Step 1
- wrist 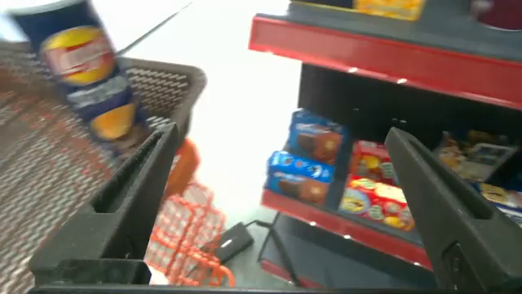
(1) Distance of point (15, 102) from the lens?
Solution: 0.429 meters
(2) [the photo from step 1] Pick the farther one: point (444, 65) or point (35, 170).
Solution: point (35, 170)
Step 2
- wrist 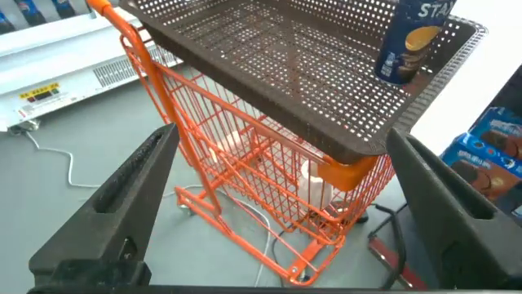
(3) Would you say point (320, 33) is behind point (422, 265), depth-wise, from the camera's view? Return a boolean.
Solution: false
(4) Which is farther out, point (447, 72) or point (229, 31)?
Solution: point (229, 31)
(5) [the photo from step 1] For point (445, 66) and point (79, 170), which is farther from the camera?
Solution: point (79, 170)
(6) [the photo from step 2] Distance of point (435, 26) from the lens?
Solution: 0.344 meters
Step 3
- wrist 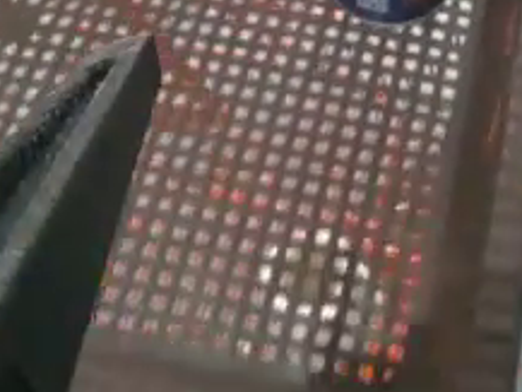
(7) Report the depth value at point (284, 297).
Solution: 0.362 meters
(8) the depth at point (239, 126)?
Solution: 0.396 meters
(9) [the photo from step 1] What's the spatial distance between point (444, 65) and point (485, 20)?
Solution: 0.091 meters
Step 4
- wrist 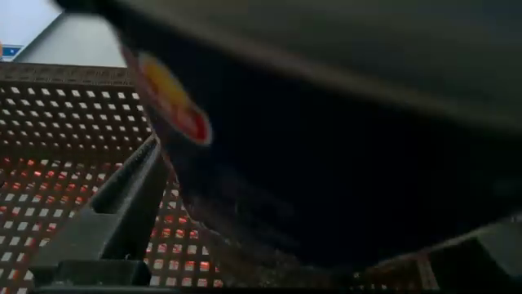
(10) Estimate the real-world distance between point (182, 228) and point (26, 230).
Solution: 0.120 meters
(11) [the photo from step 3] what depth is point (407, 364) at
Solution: 0.340 meters
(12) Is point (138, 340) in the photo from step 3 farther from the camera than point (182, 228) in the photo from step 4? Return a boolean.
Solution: true
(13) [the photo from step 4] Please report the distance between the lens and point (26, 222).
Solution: 0.204 meters
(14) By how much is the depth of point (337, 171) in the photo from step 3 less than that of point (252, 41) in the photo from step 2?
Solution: 0.144 meters
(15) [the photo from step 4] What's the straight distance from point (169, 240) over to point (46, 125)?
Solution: 0.135 meters
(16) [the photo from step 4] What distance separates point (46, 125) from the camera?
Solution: 0.209 meters
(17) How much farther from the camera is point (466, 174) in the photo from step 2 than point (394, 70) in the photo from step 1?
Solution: 0.282 meters
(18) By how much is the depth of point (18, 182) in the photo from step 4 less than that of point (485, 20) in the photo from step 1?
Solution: 0.093 meters
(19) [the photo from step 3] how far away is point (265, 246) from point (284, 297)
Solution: 0.026 meters
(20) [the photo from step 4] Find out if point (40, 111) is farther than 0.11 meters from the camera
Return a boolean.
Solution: true
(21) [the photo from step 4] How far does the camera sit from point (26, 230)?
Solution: 0.200 meters
